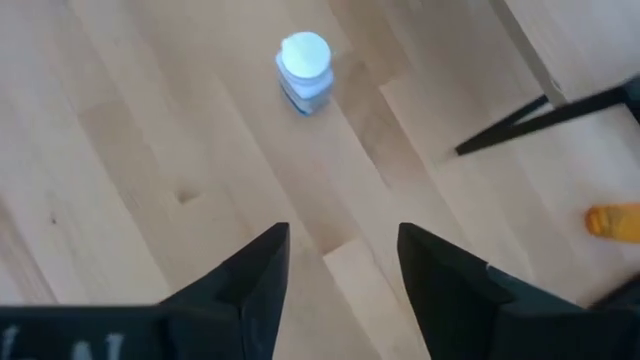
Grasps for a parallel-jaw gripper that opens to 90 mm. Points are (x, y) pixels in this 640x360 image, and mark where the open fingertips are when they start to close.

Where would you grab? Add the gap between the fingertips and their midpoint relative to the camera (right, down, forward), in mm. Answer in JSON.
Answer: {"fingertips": [[265, 71], [344, 75]], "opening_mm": 69, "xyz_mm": [-12, -91, 283]}

